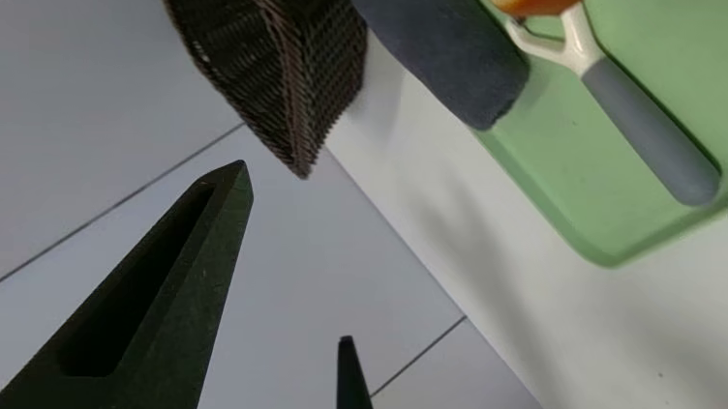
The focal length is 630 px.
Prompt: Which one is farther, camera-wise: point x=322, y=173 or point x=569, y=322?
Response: Point x=322, y=173

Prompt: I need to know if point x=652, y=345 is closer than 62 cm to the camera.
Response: Yep

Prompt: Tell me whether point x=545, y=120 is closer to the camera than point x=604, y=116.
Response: Nope

